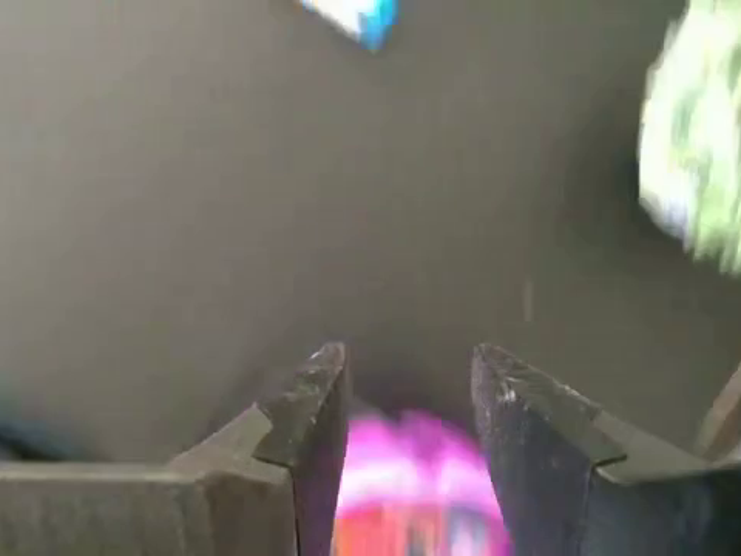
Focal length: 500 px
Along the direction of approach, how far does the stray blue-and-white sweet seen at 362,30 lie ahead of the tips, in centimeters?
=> Approximately 27cm
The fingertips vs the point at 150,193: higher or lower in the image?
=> Lower
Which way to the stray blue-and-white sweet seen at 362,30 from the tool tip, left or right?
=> Left
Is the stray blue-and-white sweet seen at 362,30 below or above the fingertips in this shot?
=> Above
